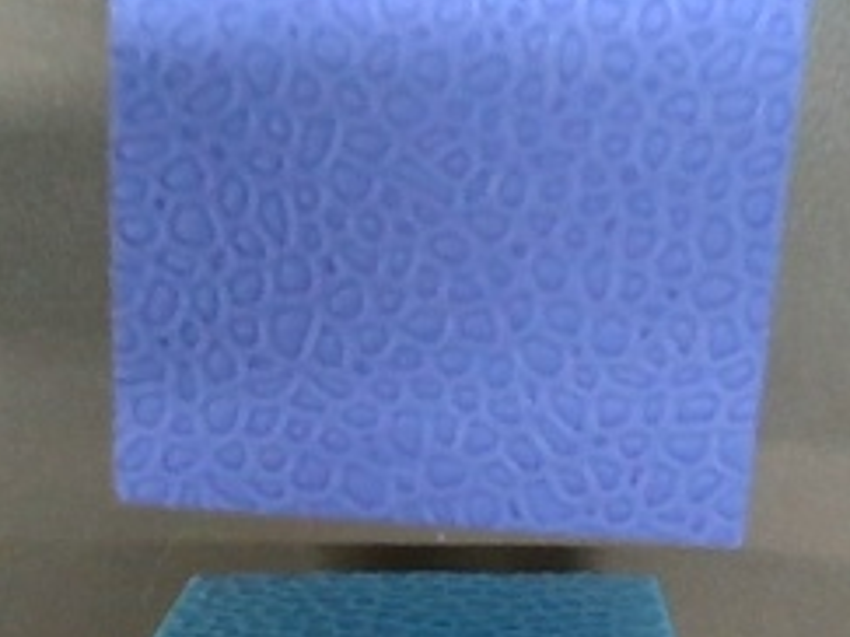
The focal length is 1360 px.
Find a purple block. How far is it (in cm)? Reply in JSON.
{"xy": [456, 106], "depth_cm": 11.2}
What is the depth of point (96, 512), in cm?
19.0
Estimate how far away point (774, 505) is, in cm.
18.6
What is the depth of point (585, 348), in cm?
11.8
